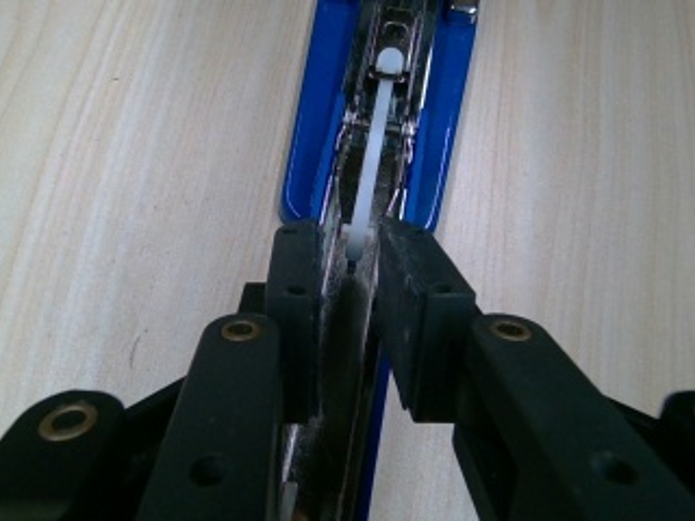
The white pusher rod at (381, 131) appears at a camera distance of 11.3 cm.
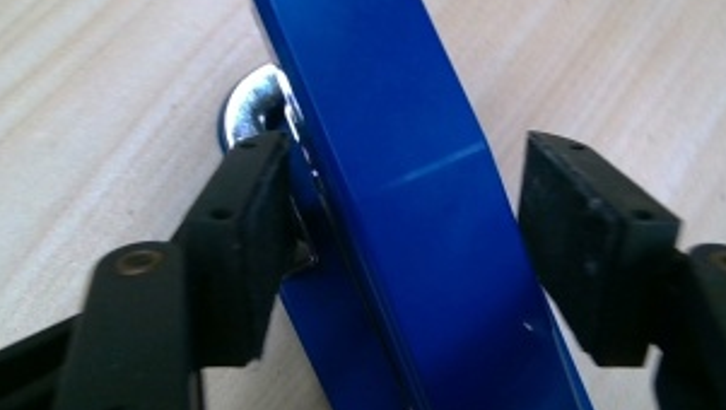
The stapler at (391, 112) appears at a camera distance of 8.4 cm.
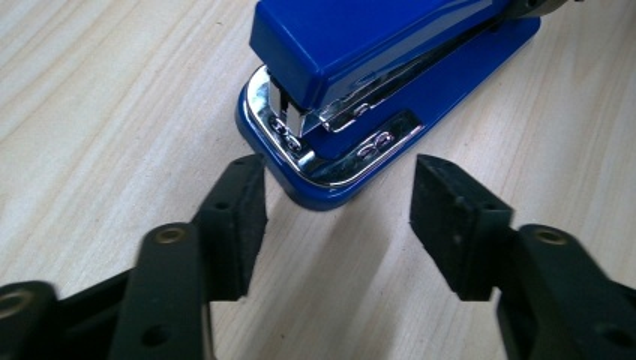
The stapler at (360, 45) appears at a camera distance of 8.1 cm.
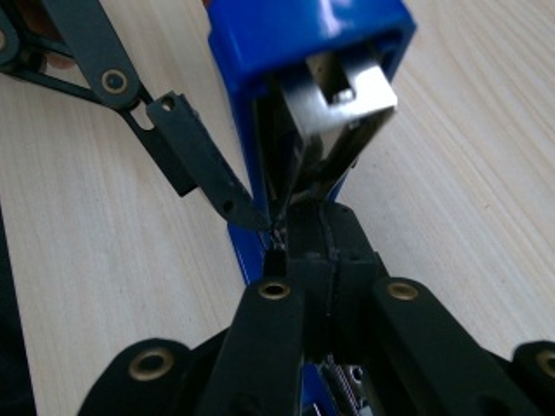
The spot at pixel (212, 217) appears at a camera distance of 18.0 cm.
